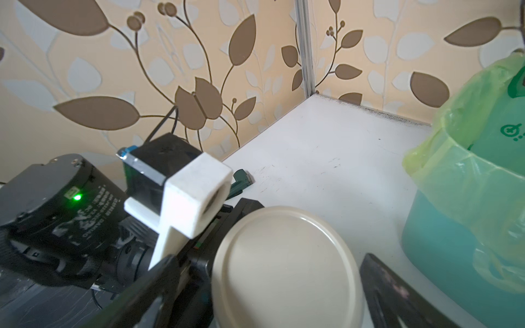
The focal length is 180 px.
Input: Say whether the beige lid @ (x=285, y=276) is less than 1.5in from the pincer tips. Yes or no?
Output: Yes
